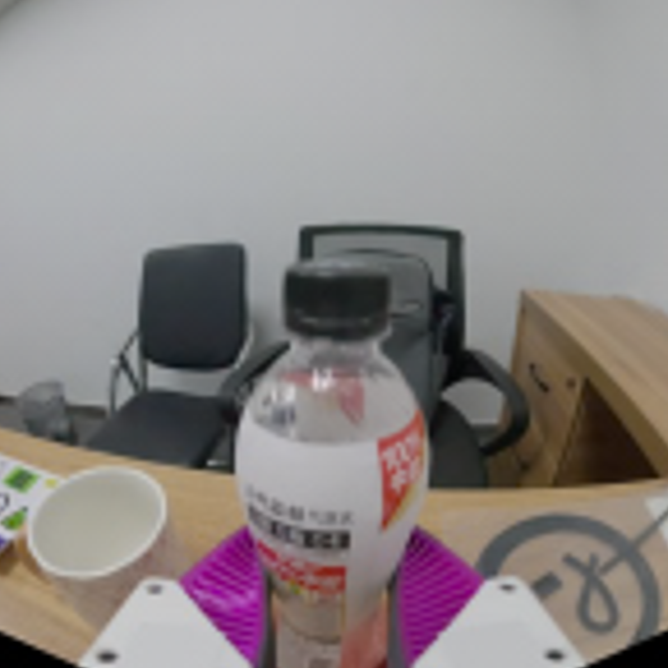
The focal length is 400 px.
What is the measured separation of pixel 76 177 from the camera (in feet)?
4.454

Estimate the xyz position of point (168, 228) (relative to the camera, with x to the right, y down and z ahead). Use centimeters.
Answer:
(-62.1, -41.1, 139.8)

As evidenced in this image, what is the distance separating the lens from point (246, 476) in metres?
0.094

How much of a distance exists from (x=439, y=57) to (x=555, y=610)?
1476 mm

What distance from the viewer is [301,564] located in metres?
0.092

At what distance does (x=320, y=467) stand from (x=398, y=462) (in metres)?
0.019

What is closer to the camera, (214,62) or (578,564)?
(578,564)

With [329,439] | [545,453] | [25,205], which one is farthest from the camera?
[25,205]

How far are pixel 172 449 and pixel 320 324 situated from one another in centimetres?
99.5

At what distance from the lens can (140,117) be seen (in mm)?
1265

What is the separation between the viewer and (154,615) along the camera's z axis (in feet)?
0.243

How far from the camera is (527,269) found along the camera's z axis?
4.255 ft

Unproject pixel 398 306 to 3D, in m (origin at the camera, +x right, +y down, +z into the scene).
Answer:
(0.138, -0.061, 0.858)

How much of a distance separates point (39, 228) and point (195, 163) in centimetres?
87.5

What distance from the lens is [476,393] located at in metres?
1.483

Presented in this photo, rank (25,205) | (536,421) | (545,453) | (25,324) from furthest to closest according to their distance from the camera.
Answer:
(25,324), (25,205), (536,421), (545,453)

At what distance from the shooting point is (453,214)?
1276 millimetres

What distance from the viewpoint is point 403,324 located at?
855mm

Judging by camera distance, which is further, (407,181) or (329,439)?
(407,181)

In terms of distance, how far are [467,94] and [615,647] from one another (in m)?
1.446

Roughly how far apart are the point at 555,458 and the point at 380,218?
3.056 feet

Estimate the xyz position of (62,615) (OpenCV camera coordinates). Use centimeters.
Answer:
(-19.8, 19.5, 18.0)

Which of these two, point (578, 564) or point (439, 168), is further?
point (439, 168)
